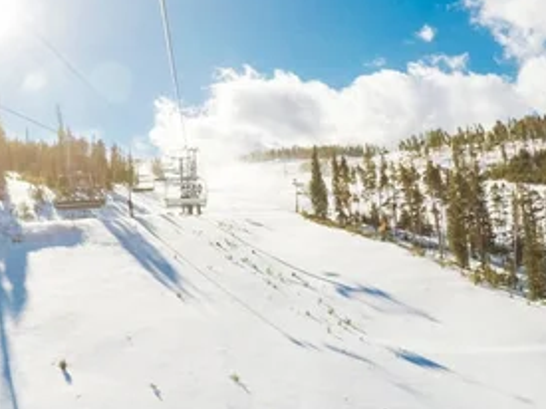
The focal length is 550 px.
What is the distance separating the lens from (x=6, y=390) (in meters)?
12.7

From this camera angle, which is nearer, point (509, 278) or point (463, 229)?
point (509, 278)

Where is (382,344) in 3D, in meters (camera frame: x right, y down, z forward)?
(4.05, 5.20, 21.29)

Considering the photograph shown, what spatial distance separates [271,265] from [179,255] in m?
5.88

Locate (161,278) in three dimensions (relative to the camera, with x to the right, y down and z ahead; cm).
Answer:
(-497, 327, 2432)

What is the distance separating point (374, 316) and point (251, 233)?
2084 cm

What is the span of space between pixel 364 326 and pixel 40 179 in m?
64.0

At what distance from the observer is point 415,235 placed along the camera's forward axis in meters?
71.2

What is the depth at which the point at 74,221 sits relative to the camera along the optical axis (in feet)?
118

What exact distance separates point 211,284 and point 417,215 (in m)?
48.9

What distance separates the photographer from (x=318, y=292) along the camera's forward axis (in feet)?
91.8

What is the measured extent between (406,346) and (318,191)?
179 feet

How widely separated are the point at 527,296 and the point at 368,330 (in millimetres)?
17099

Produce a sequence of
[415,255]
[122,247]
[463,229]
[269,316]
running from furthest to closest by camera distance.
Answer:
[463,229], [415,255], [122,247], [269,316]

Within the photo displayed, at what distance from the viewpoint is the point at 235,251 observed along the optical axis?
3464 centimetres

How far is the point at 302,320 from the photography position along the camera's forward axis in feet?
72.9

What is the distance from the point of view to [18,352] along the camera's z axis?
584 inches

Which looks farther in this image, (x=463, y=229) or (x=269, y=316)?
(x=463, y=229)

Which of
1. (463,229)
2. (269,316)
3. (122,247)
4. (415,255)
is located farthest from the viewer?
(463,229)

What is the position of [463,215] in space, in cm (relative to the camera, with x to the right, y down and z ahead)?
(1810, 92, 5375)

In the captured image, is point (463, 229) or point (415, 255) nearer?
point (415, 255)

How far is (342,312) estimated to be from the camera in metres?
25.2

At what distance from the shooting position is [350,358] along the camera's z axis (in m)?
18.4
